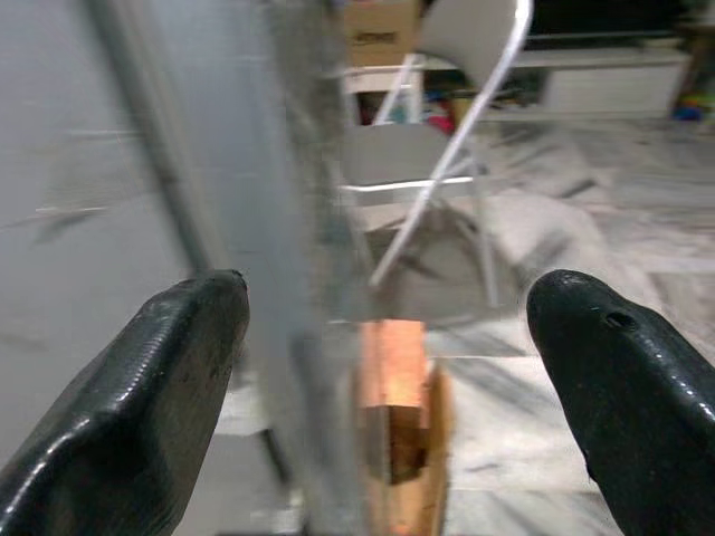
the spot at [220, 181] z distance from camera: 13 centimetres.
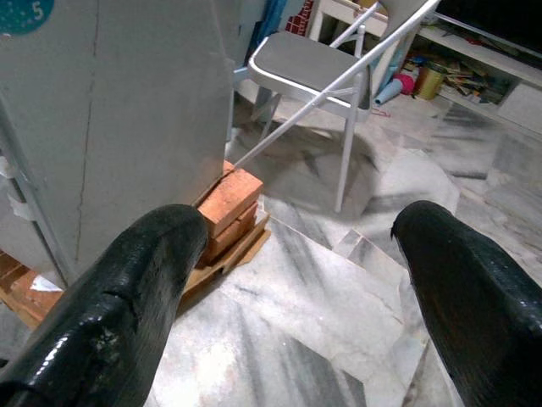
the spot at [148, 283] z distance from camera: 7 centimetres.
